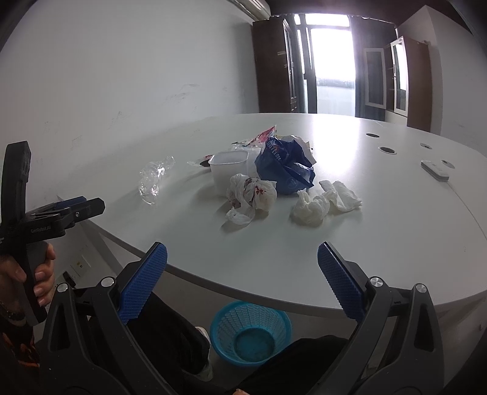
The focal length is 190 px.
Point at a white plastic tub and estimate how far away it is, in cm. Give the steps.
Pixel: (225, 165)
Opposite edges: (212, 177), (247, 167)
Span in pixels = √((247 − 212)² + (177 − 167)²) = 36 px
Physical span ≈ 5.5 cm
Distance = focal length × physical span ÷ span in pixels = 190 × 5.5 ÷ 36 = 29.0 cm
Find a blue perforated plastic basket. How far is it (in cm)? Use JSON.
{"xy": [247, 334], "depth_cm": 69.9}
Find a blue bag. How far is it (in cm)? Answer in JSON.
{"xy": [283, 162], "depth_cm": 29.3}
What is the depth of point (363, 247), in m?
0.181
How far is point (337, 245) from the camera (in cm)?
19.2
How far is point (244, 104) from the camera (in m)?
1.893
